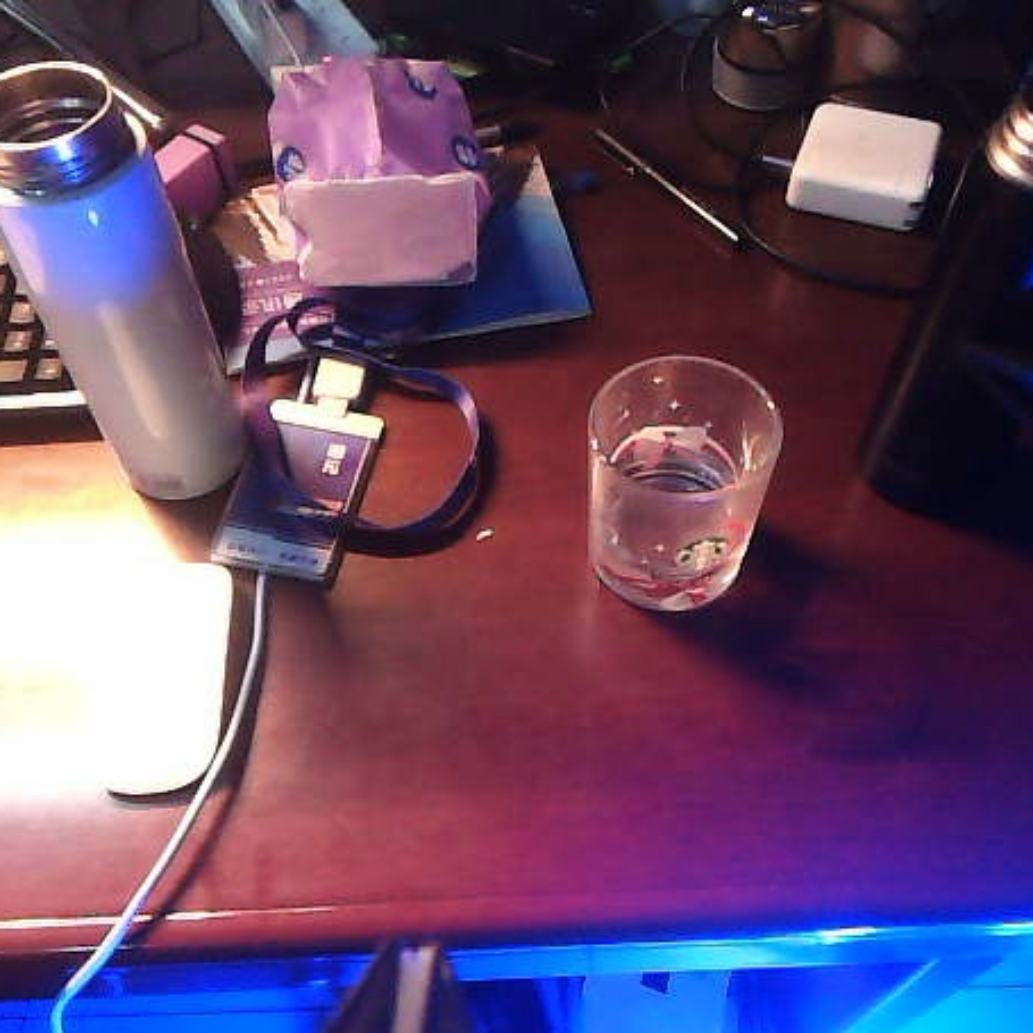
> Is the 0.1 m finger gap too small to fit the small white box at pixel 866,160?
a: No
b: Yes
a
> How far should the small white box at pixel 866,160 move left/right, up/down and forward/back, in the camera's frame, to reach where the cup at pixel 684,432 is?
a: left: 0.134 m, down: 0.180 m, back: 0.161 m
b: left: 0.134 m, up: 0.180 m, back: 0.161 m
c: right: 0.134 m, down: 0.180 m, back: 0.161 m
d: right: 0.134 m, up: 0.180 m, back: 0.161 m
a
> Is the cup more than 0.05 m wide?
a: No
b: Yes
b
